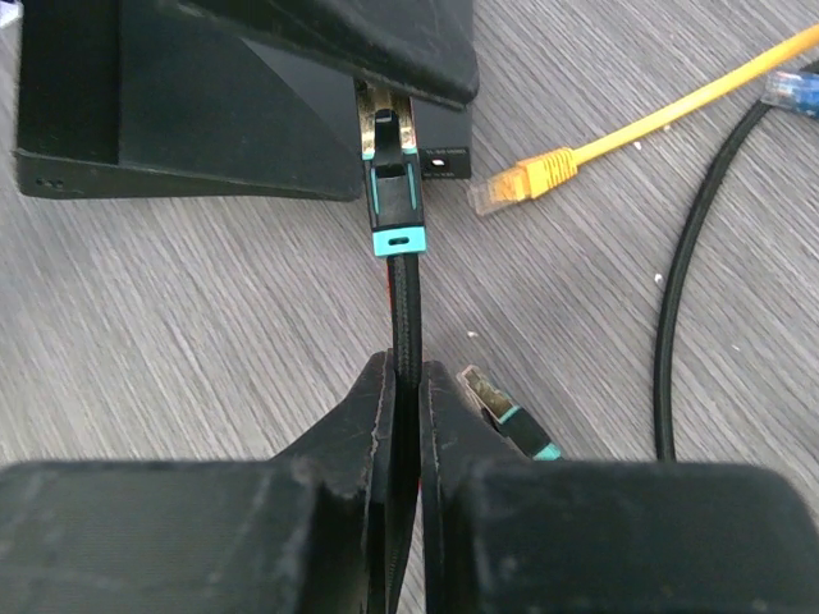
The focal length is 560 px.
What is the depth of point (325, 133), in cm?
14.8
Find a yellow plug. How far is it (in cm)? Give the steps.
Pixel: (539, 173)
Opposite edges: (470, 198), (577, 163)
Span in the image = √((577 − 470)² + (198 − 163)²) = 113 px
Actual span ≈ 4.3 cm
Depth = focal length × actual span / span in the image = 560 × 4.3 / 113 = 21.3 cm
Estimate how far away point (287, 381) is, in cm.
21.6
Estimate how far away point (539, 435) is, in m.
0.188
